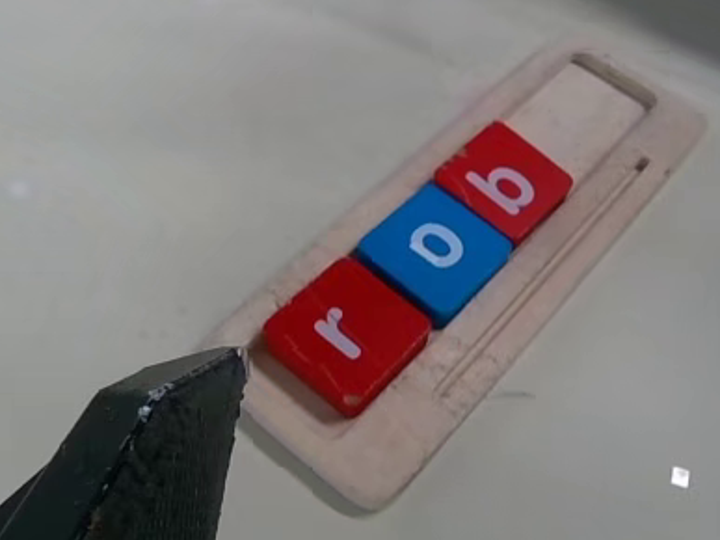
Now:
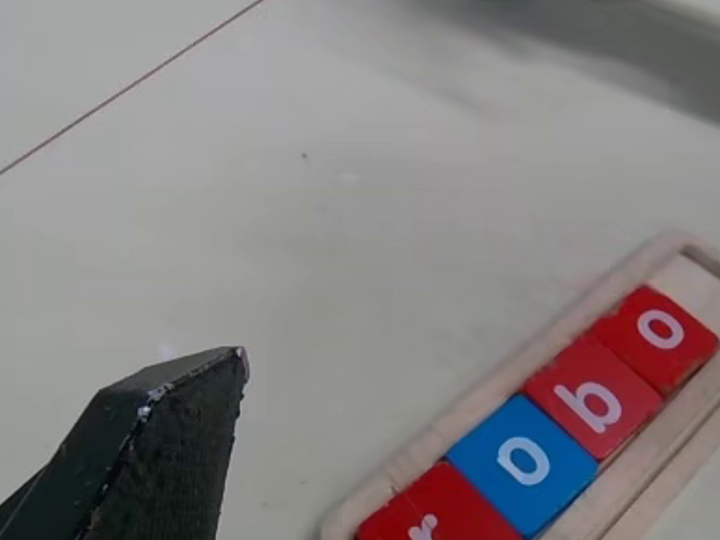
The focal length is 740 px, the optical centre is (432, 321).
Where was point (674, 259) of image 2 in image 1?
[565, 67]
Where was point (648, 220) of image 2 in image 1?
[537, 29]
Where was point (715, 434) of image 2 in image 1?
[607, 235]
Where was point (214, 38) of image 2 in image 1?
out of view
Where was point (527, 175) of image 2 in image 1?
out of view
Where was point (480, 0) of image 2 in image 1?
out of view
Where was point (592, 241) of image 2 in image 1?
[479, 51]
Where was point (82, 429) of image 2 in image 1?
on the gripper
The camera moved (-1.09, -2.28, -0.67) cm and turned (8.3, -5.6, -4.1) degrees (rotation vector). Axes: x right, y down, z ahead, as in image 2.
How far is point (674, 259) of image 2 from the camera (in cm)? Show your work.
In image 1: (565, 67)
Lens distortion: small
Without the rotation = (565, 67) rotated by (-8.3, 5.6, 4.1) degrees = (649, 190)
Parallax in y = 190 − 259 = -69 px
Pixels from centre = 190 − 321 = -131 px
Depth = (focal length × move down − pixels from centre × move ahead) / parallax = (740 × (-2.28) − (-131) × (-0.67)) / (-69) = (-1687.2 − 87.77) / (-69) = -1774.97 / (-69) = 25.7 cm
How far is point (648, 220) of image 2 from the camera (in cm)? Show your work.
In image 1: (537, 29)
Lens distortion: small
Without the rotation = (537, 29) rotated by (-8.3, 5.6, 4.1) degrees = (622, 153)
Parallax in y = 153 − 220 = -67 px
Pixels from centre = 153 − 321 = -168 px
Depth = (focal length × move down − pixels from centre × move ahead) / parallax = (740 × (-2.28) − (-168) × (-0.67)) / (-67) = (-1687.2 − 112.56) / (-67) = -1799.76 / (-67) = 26.9 cm
